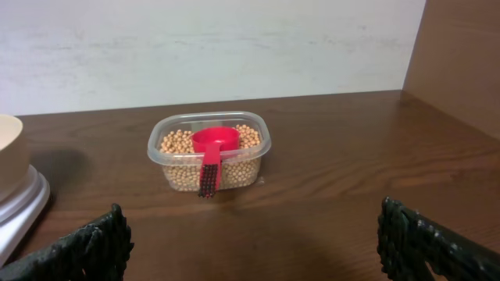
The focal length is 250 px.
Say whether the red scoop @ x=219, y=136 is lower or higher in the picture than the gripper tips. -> higher
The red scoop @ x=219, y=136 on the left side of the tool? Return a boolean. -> true
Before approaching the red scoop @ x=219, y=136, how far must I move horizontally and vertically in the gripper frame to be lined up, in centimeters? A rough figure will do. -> 4 centimeters left, then 8 centimeters down
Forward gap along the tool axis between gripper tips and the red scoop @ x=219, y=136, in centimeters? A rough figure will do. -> 26 centimeters
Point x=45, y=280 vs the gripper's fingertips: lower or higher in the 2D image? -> lower
